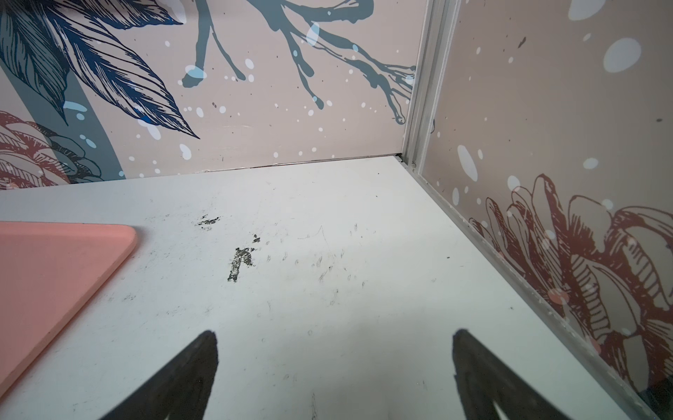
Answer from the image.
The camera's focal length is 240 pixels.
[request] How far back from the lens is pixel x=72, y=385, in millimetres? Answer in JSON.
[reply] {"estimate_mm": 176}
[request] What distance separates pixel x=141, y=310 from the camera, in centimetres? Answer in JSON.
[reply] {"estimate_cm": 22.2}
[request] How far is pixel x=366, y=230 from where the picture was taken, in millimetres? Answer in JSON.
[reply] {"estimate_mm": 314}
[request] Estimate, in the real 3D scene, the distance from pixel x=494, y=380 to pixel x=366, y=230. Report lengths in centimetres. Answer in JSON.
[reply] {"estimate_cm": 24.5}
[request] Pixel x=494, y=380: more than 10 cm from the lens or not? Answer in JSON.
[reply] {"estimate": false}
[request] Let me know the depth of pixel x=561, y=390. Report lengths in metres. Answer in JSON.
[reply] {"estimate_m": 0.179}
